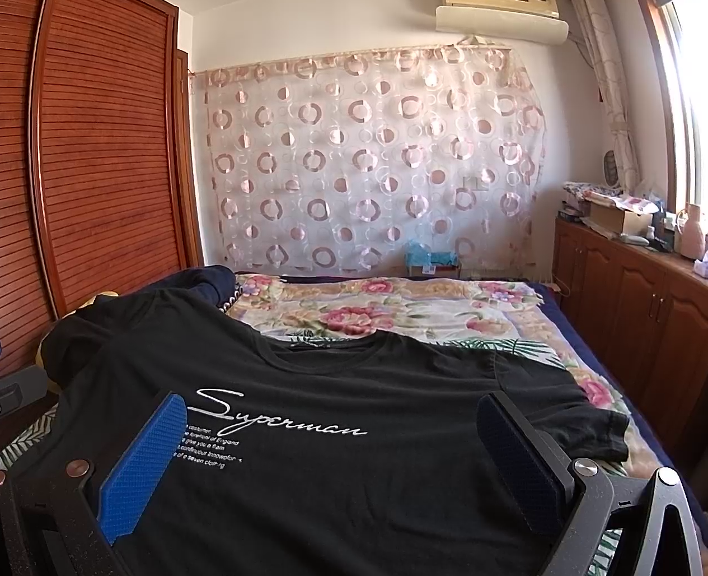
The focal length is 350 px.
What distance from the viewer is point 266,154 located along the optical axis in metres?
2.082

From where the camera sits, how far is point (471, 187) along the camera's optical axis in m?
1.974

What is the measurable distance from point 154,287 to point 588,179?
2403 mm

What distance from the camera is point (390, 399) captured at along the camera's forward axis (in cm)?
36.7

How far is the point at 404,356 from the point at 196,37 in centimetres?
266.8

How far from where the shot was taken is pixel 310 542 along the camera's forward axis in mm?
199

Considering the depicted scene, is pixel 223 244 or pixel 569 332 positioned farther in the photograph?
pixel 223 244

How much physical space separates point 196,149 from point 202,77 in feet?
1.785

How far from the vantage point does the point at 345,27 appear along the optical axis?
1761mm

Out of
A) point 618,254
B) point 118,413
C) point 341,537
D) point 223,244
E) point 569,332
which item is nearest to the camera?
point 341,537

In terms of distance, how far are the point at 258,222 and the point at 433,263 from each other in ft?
3.803

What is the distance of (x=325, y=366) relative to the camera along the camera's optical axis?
0.437 meters

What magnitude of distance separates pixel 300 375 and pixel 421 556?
0.273 meters

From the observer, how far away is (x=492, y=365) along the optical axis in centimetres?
41.2

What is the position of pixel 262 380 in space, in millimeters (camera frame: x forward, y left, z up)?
(405, 111, -112)

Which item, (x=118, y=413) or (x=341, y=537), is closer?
(x=341, y=537)

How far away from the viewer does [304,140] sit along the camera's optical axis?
202.4cm

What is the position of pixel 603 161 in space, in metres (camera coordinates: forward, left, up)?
(1.760, -1.674, 0.839)

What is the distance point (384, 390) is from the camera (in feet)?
1.242

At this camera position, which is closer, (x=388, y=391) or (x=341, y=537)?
(x=341, y=537)

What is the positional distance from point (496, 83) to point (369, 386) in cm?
210.3

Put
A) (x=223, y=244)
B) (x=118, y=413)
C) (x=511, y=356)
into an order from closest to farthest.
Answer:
(x=118, y=413), (x=511, y=356), (x=223, y=244)

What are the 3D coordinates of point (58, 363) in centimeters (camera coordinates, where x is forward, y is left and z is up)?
(34.6, 41.1, -10.4)
